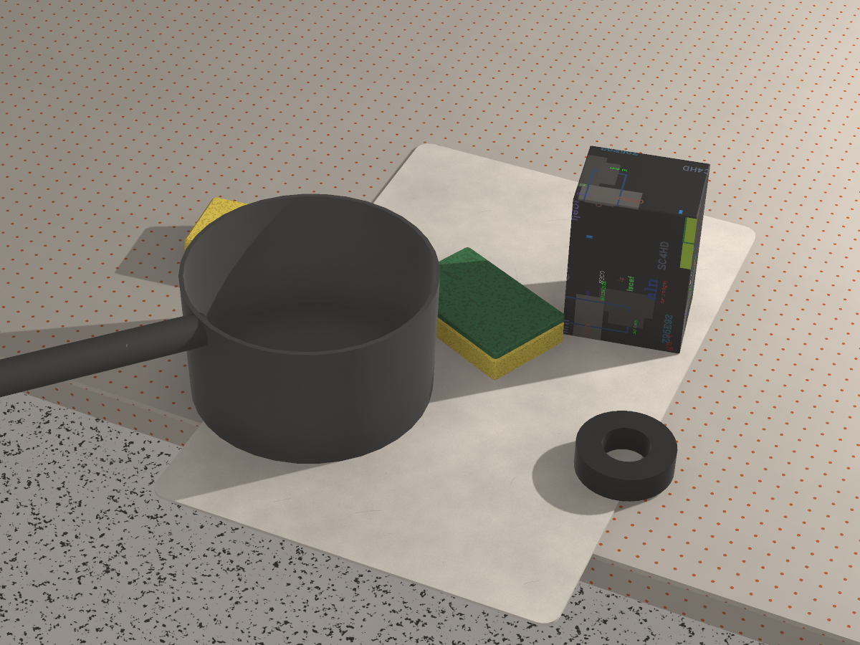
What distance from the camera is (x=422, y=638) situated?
7.376 ft

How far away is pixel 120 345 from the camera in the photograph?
4.062 ft

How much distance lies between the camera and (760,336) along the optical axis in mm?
1423

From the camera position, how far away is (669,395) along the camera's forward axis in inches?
53.91

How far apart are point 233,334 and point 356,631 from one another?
0.917m

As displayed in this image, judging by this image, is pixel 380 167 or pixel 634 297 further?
pixel 380 167

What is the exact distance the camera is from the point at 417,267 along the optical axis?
1362 mm

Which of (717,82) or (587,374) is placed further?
(717,82)

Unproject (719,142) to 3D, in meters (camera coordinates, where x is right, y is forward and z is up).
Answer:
(0.231, 1.609, 0.144)

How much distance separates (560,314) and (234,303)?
226 mm

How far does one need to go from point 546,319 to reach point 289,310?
183 millimetres

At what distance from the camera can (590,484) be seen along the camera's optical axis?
129.4 cm

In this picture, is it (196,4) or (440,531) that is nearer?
(440,531)

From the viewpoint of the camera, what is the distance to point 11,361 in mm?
1201

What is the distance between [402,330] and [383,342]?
16 mm

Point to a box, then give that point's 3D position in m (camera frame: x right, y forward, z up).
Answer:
(634, 248), at (0.137, 1.355, 0.050)

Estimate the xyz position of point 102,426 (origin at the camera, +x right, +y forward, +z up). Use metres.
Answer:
(-0.407, 2.505, -0.129)

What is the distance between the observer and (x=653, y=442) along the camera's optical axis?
130.5 centimetres
